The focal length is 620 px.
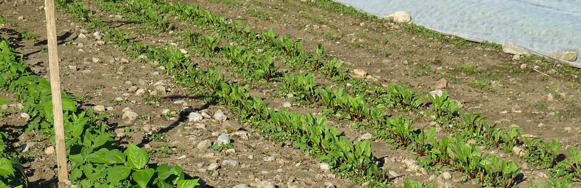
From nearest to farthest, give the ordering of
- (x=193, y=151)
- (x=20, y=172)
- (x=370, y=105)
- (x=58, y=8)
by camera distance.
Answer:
(x=20, y=172)
(x=193, y=151)
(x=370, y=105)
(x=58, y=8)

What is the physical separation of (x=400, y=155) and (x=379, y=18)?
294 inches

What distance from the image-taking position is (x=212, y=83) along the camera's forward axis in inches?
345

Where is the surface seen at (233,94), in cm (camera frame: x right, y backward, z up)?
(-75, -812, -1)

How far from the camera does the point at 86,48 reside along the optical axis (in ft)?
36.9

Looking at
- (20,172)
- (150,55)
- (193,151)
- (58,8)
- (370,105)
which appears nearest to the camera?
(20,172)

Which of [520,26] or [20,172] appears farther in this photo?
[520,26]

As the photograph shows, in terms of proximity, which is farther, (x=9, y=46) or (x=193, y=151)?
(x=9, y=46)

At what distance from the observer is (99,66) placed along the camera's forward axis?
10.2 metres

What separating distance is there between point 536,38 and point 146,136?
24.7ft

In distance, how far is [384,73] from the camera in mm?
10047

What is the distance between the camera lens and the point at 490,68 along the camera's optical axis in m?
10.2

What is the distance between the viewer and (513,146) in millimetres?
6957

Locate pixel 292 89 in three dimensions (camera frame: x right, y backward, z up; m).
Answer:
(0.03, -9.10, 0.06)

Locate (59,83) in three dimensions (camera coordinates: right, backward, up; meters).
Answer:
(-1.99, -5.30, 0.09)

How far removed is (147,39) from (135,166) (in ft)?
24.6

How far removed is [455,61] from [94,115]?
6.11 m

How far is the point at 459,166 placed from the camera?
631 cm

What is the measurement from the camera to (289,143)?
7.12 metres

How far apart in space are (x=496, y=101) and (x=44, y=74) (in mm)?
6760

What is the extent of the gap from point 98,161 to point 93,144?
31.3 inches

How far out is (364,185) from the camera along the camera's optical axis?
6043 mm

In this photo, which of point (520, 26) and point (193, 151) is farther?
point (520, 26)
